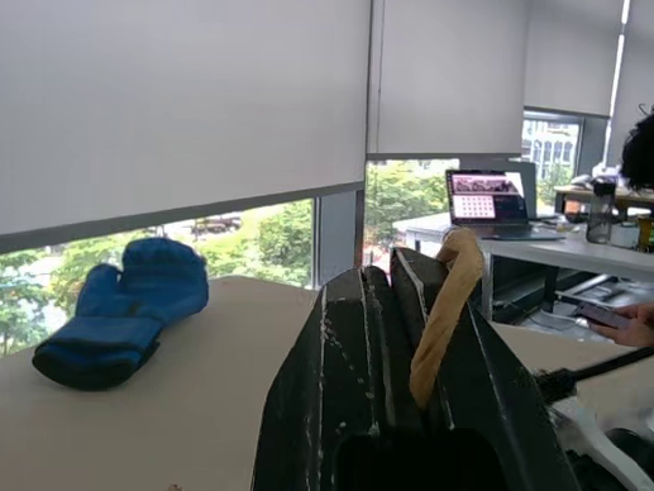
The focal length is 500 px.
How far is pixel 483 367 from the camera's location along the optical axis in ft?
0.202

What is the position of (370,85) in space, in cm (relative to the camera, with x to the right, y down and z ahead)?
(13.0, -48.1, 150.3)

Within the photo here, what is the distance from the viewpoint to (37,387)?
20.90 inches

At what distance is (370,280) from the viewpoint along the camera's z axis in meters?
0.085

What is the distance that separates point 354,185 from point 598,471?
1336 millimetres

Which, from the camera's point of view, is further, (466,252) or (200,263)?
(200,263)

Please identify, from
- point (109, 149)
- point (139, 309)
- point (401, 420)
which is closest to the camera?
point (401, 420)

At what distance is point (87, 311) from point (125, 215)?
30.2cm

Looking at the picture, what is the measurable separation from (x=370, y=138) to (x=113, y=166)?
89.8cm

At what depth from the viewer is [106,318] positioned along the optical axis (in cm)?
59.7

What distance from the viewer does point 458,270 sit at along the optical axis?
0.068 metres

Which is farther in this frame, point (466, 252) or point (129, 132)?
point (129, 132)

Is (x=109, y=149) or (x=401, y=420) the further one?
(x=109, y=149)

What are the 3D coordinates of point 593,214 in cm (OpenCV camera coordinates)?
(82.9, -9.7, 153.7)

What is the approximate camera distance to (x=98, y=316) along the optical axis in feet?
1.946

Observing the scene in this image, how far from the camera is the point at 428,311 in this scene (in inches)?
2.66

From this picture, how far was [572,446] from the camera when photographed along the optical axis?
0.847ft

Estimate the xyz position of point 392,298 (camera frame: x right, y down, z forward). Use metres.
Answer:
(0.010, 0.008, 0.079)

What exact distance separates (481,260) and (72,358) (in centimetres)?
56.2

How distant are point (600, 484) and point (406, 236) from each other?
1.492 meters

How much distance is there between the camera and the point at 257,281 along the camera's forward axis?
0.904 m

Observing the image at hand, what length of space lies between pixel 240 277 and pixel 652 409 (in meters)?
0.736

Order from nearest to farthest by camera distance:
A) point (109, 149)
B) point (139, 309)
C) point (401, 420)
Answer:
point (401, 420)
point (139, 309)
point (109, 149)
